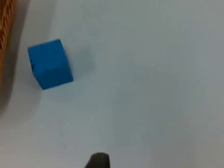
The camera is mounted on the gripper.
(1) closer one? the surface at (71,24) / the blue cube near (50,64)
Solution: blue cube near (50,64)
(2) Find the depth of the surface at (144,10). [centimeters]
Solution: 56
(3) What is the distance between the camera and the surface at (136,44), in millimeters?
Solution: 521
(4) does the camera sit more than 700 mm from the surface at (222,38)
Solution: No.
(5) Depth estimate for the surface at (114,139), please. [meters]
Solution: 0.44
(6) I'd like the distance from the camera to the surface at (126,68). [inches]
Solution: 20
